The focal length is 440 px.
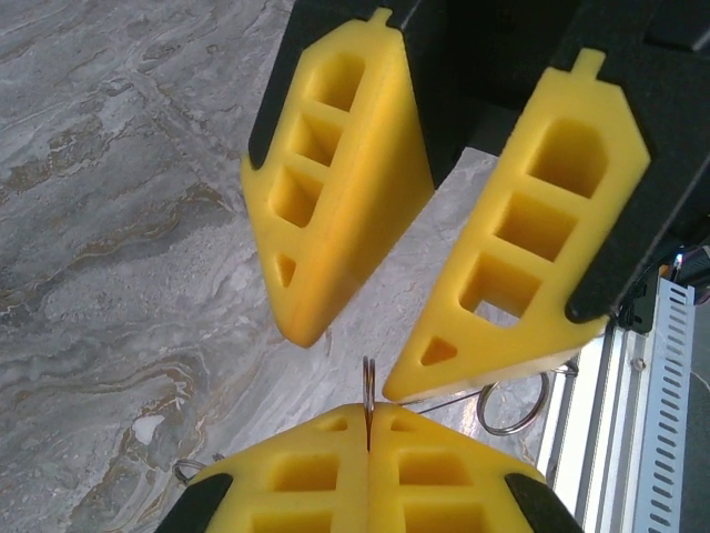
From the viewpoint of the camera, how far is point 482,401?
0.360 m

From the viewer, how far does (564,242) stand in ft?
0.236

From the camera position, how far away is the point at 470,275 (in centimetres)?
7.3

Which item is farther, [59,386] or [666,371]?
[666,371]

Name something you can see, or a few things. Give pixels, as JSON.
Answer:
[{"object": "thin metal ring", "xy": [366, 383]}]

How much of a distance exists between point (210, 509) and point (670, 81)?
0.086 meters

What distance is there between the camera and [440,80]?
0.100 m

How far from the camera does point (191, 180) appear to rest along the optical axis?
1.300ft

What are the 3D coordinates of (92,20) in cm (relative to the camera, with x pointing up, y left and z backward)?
(25.5, 27.7, -44.5)

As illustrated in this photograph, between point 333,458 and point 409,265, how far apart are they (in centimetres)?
33.7

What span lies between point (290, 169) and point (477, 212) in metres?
0.038

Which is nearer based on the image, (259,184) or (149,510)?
(259,184)

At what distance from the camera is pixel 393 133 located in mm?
90

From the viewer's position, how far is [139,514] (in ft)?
0.971

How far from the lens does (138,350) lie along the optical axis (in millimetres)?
335

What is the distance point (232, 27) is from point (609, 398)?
534 millimetres

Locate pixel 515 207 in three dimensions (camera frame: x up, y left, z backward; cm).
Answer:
(1.0, -2.6, -7.2)

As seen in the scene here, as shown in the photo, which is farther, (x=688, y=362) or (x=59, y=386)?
(x=688, y=362)
